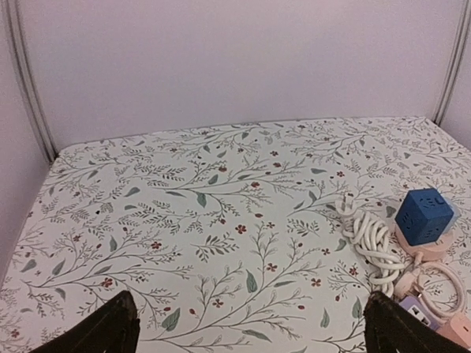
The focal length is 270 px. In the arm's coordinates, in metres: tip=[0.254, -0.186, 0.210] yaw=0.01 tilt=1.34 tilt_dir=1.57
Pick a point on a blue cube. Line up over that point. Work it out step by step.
Blue cube: at (424, 214)
Spot straight below the gripper: below the image
Error right in the image ≈ 0.237 m
Error up in the image ≈ 0.167 m
Image right, in the arm's axes = (cos(yaw), sin(yaw)) = (cos(0.01), sin(0.01)) = (1.000, 0.010)
Image up, in the arm's axes = (-sin(yaw), cos(yaw)) = (-0.010, 1.000)
Move = error right × image right + error up × image up = 0.237 × (1.000, 0.010) + 0.167 × (-0.010, 1.000) = (0.235, 0.169) m
New position = tip + move = (0.254, -0.186) + (0.235, 0.169) = (0.489, -0.017) m
Length of the move = √(0.235² + 0.169²) = 0.289 m
Lined up already (within 0.02 m)? 0.289 ≥ 0.02, so no
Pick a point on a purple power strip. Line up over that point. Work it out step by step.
Purple power strip: at (411, 303)
Spot straight below the gripper: below the image
Error right in the image ≈ 0.206 m
Error up in the image ≈ 0.069 m
Image right, in the arm's axes = (cos(yaw), sin(yaw)) = (cos(0.01), sin(0.01)) = (1.000, 0.010)
Image up, in the arm's axes = (-sin(yaw), cos(yaw)) = (-0.010, 1.000)
Move = error right × image right + error up × image up = 0.206 × (1.000, 0.010) + 0.069 × (-0.010, 1.000) = (0.205, 0.071) m
New position = tip + move = (0.254, -0.186) + (0.205, 0.071) = (0.459, -0.115) m
Length of the move = √(0.205² + 0.071²) = 0.217 m
Lined up already (within 0.02 m)? 0.217 ≥ 0.02, so no
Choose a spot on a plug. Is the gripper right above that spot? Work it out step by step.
Plug: at (458, 328)
Spot straight below the gripper: below the image
Error right in the image ≈ 0.225 m
Error up in the image ≈ 0.011 m
Image right, in the arm's axes = (cos(yaw), sin(yaw)) = (cos(0.01), sin(0.01)) = (1.000, 0.010)
Image up, in the arm's axes = (-sin(yaw), cos(yaw)) = (-0.010, 1.000)
Move = error right × image right + error up × image up = 0.225 × (1.000, 0.010) + 0.011 × (-0.010, 1.000) = (0.225, 0.013) m
New position = tip + move = (0.254, -0.186) + (0.225, 0.013) = (0.479, -0.173) m
Length of the move = √(0.225² + 0.013²) = 0.225 m
Lined up (within 0.02 m)? 0.225 ≥ 0.02, so no
